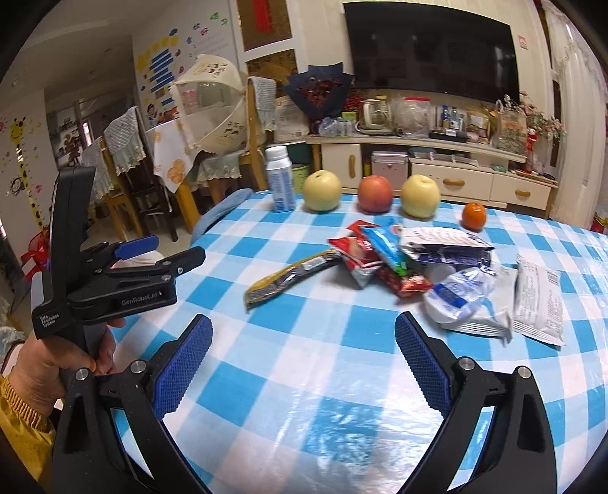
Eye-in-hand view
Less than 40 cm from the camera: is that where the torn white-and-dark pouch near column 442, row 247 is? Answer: yes
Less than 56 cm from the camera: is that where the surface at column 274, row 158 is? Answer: yes
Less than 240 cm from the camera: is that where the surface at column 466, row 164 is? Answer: yes
